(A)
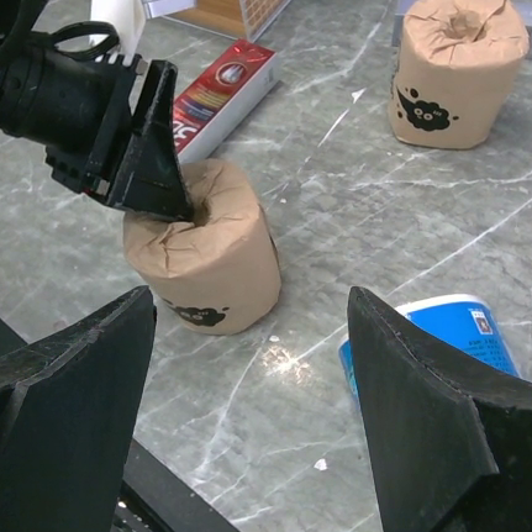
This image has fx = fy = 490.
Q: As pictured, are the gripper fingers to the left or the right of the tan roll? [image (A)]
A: left
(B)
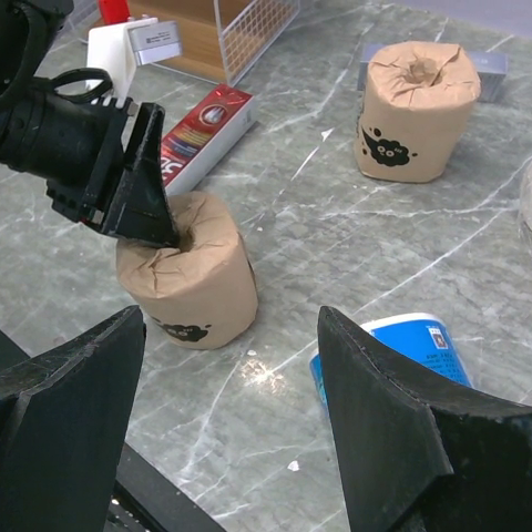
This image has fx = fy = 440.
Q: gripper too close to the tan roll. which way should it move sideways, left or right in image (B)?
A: left
